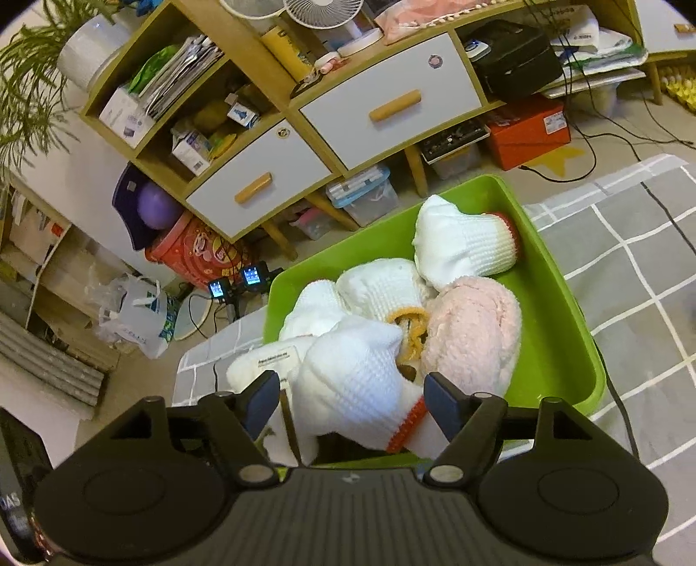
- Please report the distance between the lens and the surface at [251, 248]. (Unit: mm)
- 1191 millimeters
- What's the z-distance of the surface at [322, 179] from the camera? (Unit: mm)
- 766 millimeters
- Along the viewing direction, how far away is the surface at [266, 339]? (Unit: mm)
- 302 millimeters
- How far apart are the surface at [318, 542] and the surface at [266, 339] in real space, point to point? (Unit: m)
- 0.274 meters
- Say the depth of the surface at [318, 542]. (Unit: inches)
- 1.5 inches
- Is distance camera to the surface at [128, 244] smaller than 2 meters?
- Yes
